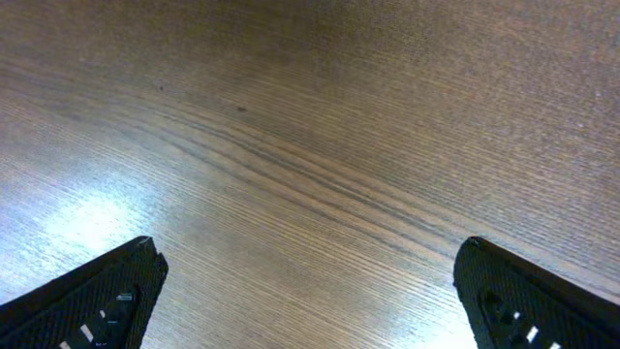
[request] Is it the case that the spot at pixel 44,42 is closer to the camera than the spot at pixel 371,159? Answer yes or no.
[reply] No.
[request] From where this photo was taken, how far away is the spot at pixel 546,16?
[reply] Around 17.4 cm.
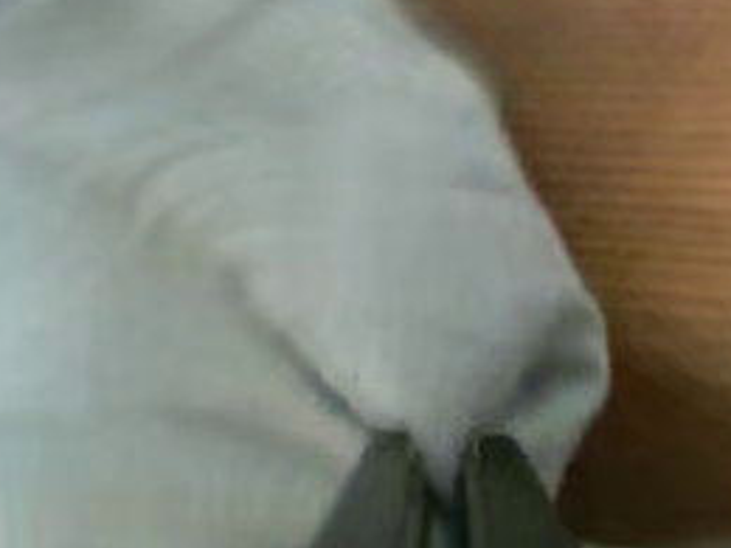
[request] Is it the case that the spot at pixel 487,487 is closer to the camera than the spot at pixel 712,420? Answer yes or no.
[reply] Yes.
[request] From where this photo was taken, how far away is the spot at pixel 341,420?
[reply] Around 14.1 cm.
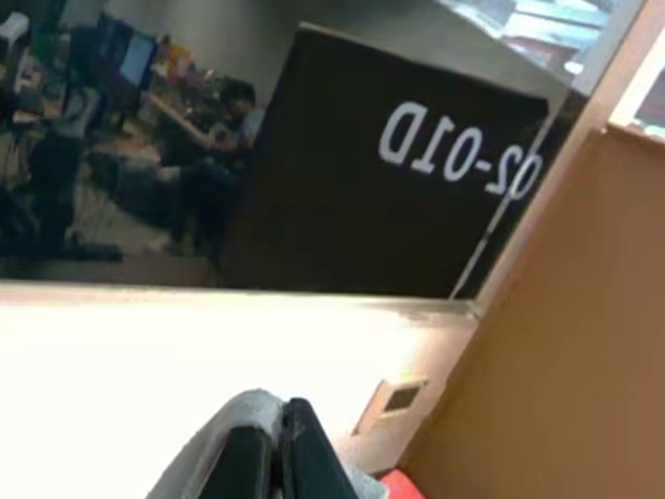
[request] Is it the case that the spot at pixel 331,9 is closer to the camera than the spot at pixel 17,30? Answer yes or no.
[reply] No.
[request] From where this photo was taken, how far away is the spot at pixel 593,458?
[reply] Around 92.3 cm.
